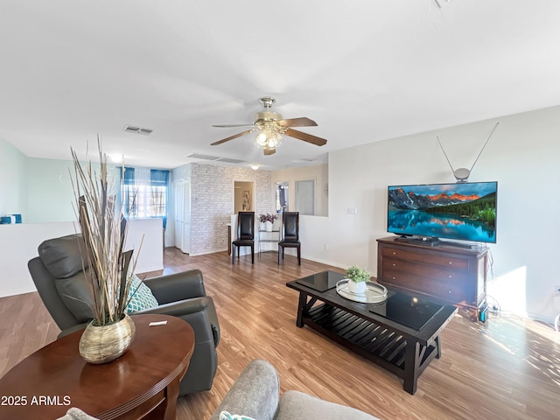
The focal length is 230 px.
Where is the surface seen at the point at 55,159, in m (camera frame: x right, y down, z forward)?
(-5.31, -1.19, 5.41)

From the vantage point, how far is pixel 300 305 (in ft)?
8.02

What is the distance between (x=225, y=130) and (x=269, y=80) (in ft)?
5.10

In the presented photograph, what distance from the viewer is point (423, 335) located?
1574 millimetres

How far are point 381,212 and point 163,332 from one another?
3.71 m

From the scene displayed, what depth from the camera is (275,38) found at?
1514mm

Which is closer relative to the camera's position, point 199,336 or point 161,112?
point 199,336

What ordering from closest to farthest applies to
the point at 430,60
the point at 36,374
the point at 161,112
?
the point at 36,374, the point at 430,60, the point at 161,112

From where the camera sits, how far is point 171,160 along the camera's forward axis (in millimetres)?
5395

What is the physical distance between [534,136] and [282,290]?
3.64m

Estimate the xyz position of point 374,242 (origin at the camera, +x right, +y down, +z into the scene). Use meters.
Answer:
(1.68, 0.59, 4.08)

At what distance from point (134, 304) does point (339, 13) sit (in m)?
2.19

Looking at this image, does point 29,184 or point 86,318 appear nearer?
point 86,318

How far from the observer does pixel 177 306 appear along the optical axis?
140 centimetres

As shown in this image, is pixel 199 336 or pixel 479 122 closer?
pixel 199 336

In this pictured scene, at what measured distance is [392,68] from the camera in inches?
72.1

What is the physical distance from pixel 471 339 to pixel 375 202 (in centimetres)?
229

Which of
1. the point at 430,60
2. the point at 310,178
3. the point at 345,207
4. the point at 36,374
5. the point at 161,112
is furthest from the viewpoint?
the point at 310,178

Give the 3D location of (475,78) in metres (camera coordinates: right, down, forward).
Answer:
(1.69, -1.14, 1.98)

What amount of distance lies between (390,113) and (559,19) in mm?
1404

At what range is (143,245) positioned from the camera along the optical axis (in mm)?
4457

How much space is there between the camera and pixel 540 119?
2.59 metres

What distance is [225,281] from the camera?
12.7 ft
